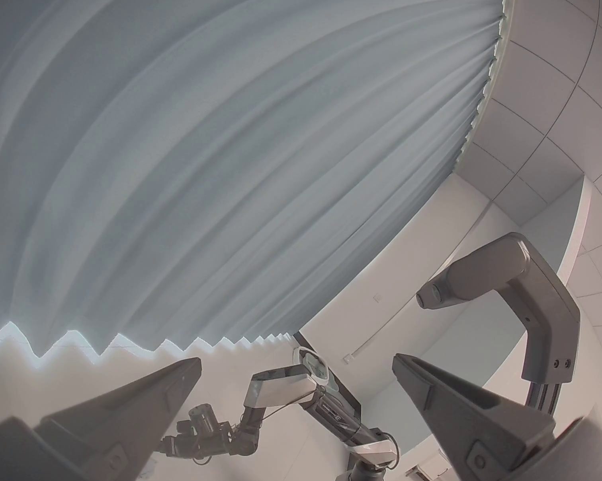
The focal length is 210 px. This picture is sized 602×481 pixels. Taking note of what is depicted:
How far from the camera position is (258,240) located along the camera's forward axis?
0.668 m

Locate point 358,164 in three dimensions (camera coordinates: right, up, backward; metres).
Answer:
(0.216, 0.289, -0.751)

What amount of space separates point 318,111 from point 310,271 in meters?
0.829

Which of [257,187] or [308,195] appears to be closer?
[257,187]

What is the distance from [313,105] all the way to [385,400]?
87.05 inches

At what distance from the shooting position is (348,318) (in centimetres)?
199.4

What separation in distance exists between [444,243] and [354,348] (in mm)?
1461

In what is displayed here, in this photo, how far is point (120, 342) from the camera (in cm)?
53.6

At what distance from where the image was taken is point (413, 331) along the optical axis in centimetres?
179.4

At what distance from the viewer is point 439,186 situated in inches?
83.37

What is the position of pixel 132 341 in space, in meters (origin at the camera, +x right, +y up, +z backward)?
(-0.642, -0.372, -0.583)

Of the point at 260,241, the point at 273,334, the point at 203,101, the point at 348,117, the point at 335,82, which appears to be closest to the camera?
the point at 203,101

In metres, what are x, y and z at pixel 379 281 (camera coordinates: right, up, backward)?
(0.804, -0.407, -2.014)

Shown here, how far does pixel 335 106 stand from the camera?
0.486m

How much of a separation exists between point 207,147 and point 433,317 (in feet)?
7.464

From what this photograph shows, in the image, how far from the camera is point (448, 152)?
1464 mm

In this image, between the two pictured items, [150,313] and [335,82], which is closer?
[335,82]

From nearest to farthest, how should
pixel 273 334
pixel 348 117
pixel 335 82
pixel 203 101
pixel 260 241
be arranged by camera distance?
pixel 203 101, pixel 335 82, pixel 348 117, pixel 260 241, pixel 273 334

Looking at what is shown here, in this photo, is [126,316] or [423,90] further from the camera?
[423,90]

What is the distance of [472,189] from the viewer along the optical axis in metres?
1.998

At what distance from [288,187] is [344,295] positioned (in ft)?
5.575

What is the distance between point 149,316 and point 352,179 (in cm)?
91.4

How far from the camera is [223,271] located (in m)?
0.649
